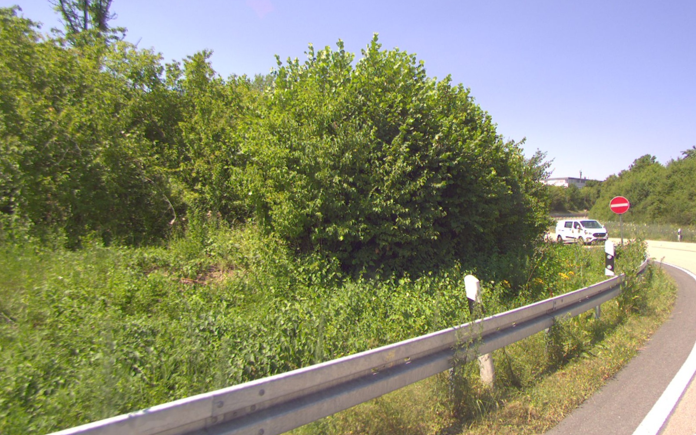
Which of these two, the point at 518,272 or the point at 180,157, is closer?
the point at 518,272

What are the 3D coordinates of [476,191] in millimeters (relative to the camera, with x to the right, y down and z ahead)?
(2839, -543, 9445)

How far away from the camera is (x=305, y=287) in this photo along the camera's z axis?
6762mm

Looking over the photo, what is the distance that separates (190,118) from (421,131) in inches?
260

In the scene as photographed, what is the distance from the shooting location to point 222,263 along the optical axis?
24.3 ft

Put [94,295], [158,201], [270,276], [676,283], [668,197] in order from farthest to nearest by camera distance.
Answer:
[668,197] > [676,283] > [158,201] > [270,276] > [94,295]

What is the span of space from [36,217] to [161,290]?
432 centimetres

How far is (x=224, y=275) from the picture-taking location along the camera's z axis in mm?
7131

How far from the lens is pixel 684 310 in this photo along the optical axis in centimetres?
748

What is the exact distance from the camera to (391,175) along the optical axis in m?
7.73

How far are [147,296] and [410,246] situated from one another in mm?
4687

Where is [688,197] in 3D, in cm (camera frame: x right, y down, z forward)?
(5174, -300, 6389)

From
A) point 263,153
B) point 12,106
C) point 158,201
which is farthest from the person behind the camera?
point 158,201

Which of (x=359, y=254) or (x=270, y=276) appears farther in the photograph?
(x=359, y=254)

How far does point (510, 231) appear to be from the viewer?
45.5ft

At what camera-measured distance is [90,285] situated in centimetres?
540

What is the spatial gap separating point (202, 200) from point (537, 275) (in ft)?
29.7

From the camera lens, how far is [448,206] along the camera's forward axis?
31.4 ft

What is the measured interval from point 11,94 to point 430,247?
894 centimetres

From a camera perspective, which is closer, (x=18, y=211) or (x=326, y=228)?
(x=326, y=228)

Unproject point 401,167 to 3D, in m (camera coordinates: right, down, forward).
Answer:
(0.97, -0.87, 7.76)

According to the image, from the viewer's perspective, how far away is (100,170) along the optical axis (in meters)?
8.84

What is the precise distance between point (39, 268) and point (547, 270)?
37.3 feet
